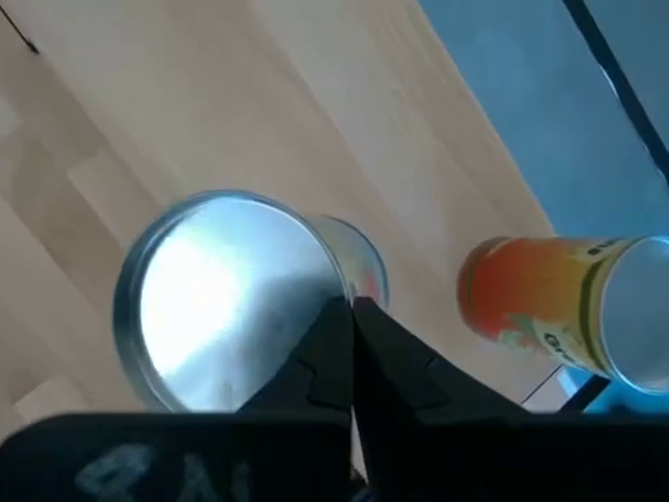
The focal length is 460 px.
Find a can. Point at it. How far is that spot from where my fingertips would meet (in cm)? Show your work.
Where the fingertips would meet: pixel (343, 326), depth ~ 10.9 cm
Can: pixel (606, 304), depth ~ 19.0 cm
Ahead = object depth - fingertip depth = 19.0 - 10.9 = 8.1 cm
Right of the fingertips ~ 11.9 cm
Down from the fingertips ~ 0.5 cm
Distance = sqrt(ahead**2 + right**2 + down**2) = sqrt(8.1**2 + 11.9**2 + 0.5**2) = 14.4 cm
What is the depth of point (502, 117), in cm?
139.1
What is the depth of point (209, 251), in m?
0.110
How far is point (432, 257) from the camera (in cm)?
27.7
